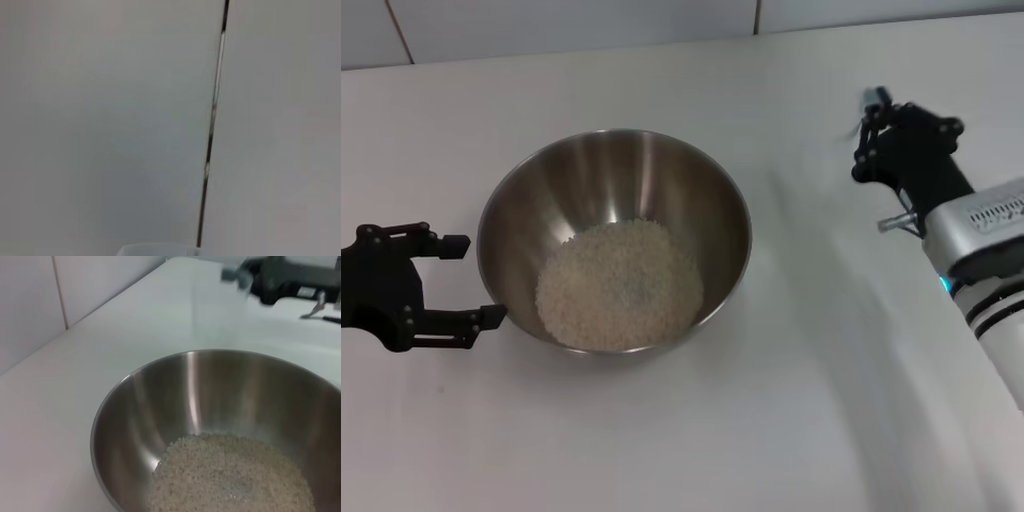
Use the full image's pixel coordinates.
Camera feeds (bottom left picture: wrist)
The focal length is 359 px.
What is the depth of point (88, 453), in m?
0.376
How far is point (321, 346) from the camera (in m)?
0.547
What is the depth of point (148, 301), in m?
0.667
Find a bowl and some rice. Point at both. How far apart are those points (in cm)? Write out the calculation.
Bowl: pixel (195, 388), depth ≈ 38.8 cm
Rice: pixel (230, 477), depth ≈ 35.1 cm
Offset across the image ≈ 9.1 cm
Depth offset = 38.8 - 35.1 = 3.7 cm
Straight-line distance = √(offset across the image² + depth offset²) = √(9.1² + 3.7²) = 9.8 cm
